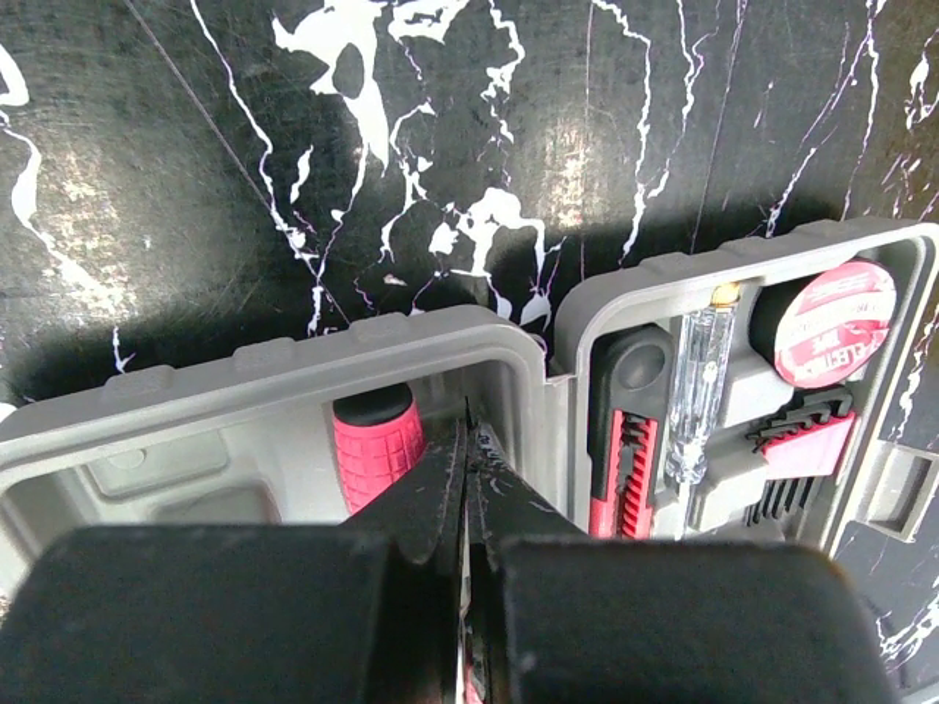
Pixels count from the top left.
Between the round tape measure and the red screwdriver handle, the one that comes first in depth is the red screwdriver handle.
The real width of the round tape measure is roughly 44 mm.
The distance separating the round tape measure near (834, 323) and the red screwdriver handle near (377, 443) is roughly 138 mm.
